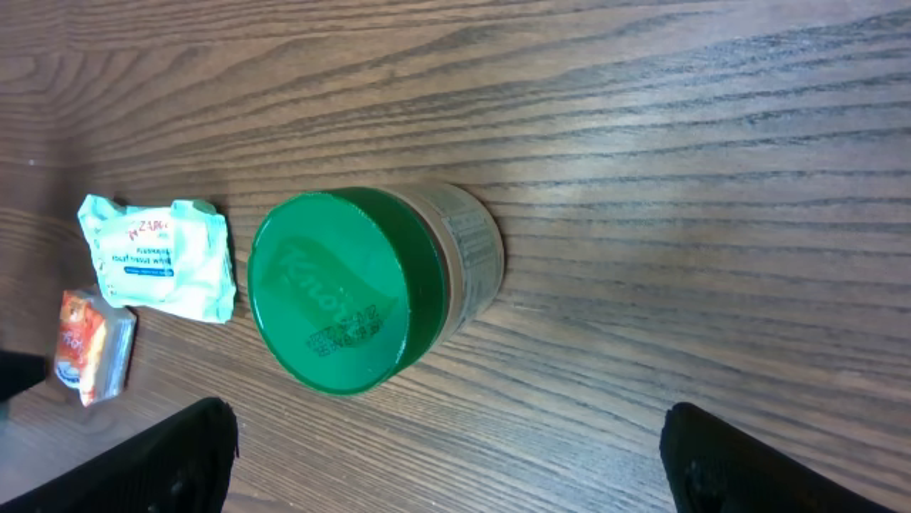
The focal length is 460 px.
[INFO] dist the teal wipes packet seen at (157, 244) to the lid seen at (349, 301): 0.198 meters
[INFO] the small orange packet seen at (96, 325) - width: 0.050 meters
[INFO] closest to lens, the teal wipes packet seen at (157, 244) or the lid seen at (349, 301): the lid
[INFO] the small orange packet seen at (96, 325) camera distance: 0.319 meters
